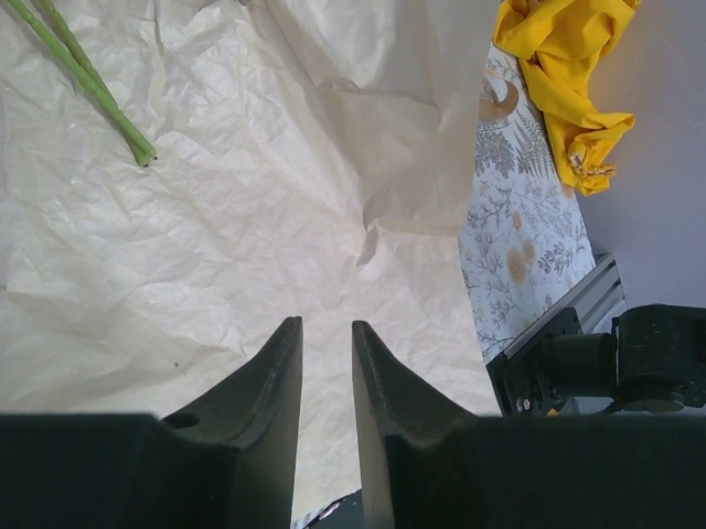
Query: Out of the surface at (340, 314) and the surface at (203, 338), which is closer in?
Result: the surface at (203, 338)
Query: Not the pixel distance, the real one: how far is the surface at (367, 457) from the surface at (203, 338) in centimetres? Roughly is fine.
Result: around 17cm
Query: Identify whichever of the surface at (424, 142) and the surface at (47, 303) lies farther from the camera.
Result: the surface at (424, 142)
